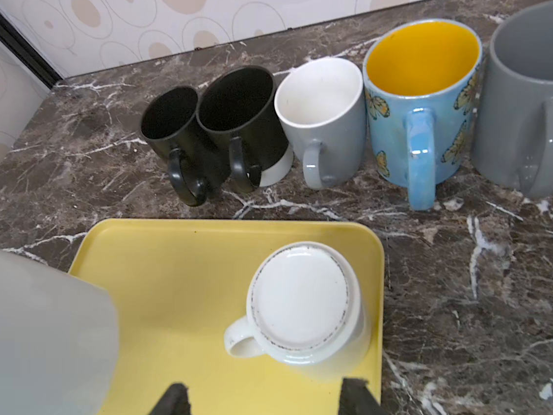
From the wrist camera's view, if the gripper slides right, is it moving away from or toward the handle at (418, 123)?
Toward.
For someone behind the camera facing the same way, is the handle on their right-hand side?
Yes.
